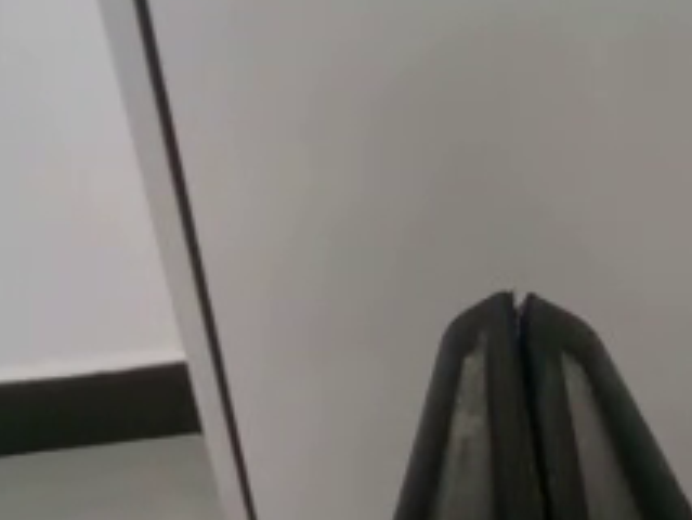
> Would you say the spot at pixel (53, 199) is behind the spot at pixel (255, 60), depth-wise, from the camera's view?
Yes
> How far do you reckon the spot at pixel (190, 268) is from the spot at pixel (664, 164)?
About 6 inches
> camera to the spot at pixel (225, 349) longer than camera to the spot at pixel (336, 21)?
Yes
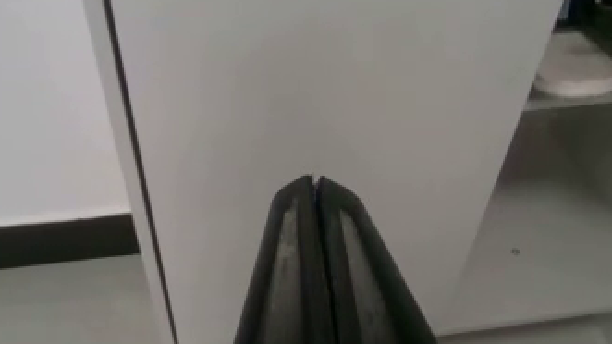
> Would you say the spot at pixel (341, 87) is behind the spot at pixel (6, 178), depth-wise, from the camera's view?
No
> How far do you reckon the spot at pixel (85, 134) is from the spot at pixel (420, 200)?
About 15 inches
> camera to the spot at pixel (85, 134) longer than camera to the spot at pixel (420, 200)?
Yes
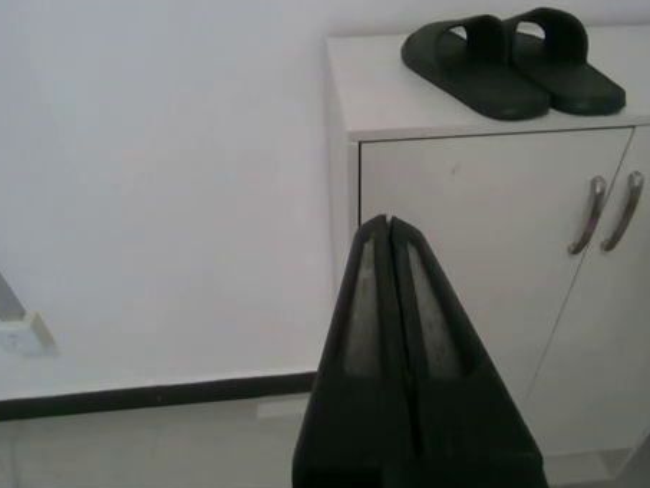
> Would you say the spot at pixel (617, 283) is behind the spot at pixel (126, 267), depth-wise, from the camera's view?
No
> How far do you reckon the spot at pixel (112, 283) is from the spot at pixel (550, 307)?
About 26 inches
> camera to the spot at pixel (190, 115) longer than camera to the spot at pixel (180, 475)?
No
